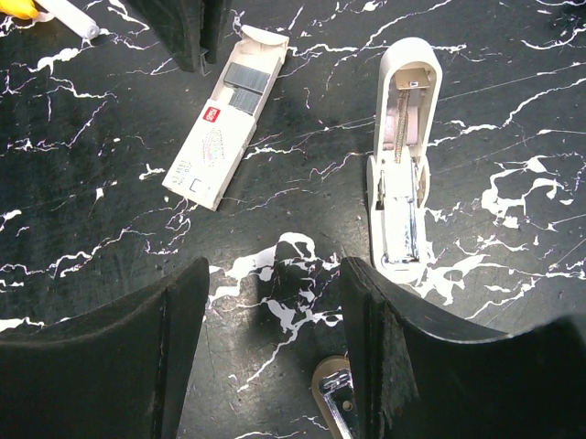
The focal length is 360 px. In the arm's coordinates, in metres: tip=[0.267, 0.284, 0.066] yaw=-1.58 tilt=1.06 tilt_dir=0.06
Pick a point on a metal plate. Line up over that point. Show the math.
Metal plate: pixel (338, 402)
Spot straight below the gripper: (287, 269)
Gap right in the picture ≈ 0.026 m
Gap up in the picture ≈ -0.066 m
Picture right, in the arm's axes = (cos(yaw), sin(yaw)) = (cos(-1.58), sin(-1.58)) = (-0.009, -1.000)
Picture up, in the arm's axes = (-sin(yaw), cos(yaw)) = (1.000, -0.009)
Move = gap right * picture right + gap up * picture up = 0.026 * (-0.009, -1.000) + (-0.066) * (1.000, -0.009) = (-0.066, -0.025) m
Goal = tip + move = (0.267, 0.284) + (-0.066, -0.025) = (0.201, 0.259) m
Length of the move = sqrt((-0.066)^2 + (-0.025)^2) = 0.071 m
Lined up to begin with (within 0.02 m)? 0.071 >= 0.02, so no
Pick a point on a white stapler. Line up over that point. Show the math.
White stapler: pixel (403, 155)
Spot straight below the gripper: (287, 269)
Gap right in the picture ≈ 0.060 m
Gap up in the picture ≈ 0.053 m
Picture right, in the arm's axes = (cos(yaw), sin(yaw)) = (cos(-1.58), sin(-1.58)) = (-0.009, -1.000)
Picture up, in the arm's axes = (-sin(yaw), cos(yaw)) = (1.000, -0.009)
Move = gap right * picture right + gap up * picture up = 0.060 * (-0.009, -1.000) + 0.053 * (1.000, -0.009) = (0.052, -0.060) m
Goal = tip + move = (0.267, 0.284) + (0.052, -0.060) = (0.319, 0.224) m
Length of the move = sqrt(0.052^2 + (-0.060)^2) = 0.079 m
Lined up to begin with (within 0.02 m)? 0.079 >= 0.02, so no
